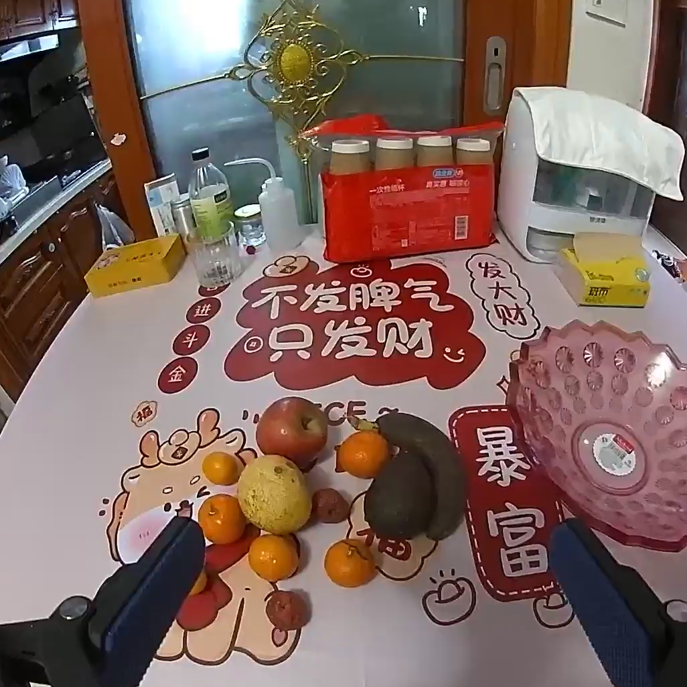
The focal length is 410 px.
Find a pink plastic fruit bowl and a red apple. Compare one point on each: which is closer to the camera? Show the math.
Pink plastic fruit bowl: at (626, 429), depth ≈ 39.7 cm
Red apple: at (291, 429), depth ≈ 35.4 cm
Depths: 35.4 < 39.7
Answer: red apple
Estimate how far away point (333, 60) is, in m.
0.519
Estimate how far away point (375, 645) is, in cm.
28.1
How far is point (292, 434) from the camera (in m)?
0.353
